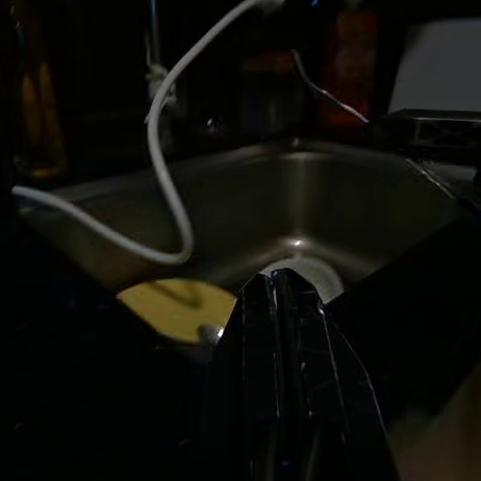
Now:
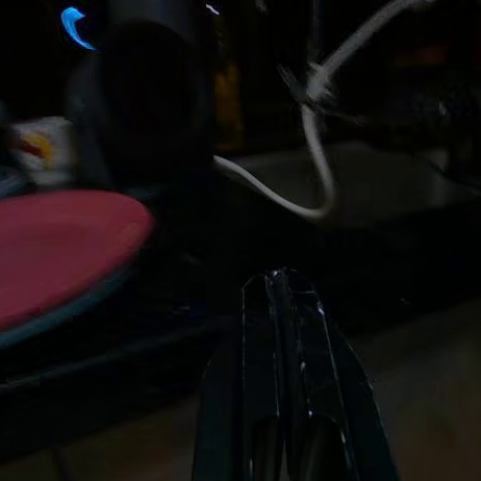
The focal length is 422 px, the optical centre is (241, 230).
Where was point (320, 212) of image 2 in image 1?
[178, 259]
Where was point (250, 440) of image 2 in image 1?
on the gripper
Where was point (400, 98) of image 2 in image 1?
[255, 107]
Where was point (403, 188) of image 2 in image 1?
[266, 210]
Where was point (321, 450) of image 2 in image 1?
on the gripper
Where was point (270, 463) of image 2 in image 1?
on the gripper
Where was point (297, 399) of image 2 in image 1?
on the gripper
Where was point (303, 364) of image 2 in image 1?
on the gripper
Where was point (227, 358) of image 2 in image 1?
on the gripper
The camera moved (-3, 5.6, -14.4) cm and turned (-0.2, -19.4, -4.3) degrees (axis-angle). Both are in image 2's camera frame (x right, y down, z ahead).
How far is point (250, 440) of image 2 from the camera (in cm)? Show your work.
In image 1: it moves with the camera, so can't triangulate
Depth ~ 6.3 cm
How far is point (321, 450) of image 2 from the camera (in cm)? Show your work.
In image 1: it moves with the camera, so can't triangulate
Depth ~ 6.3 cm
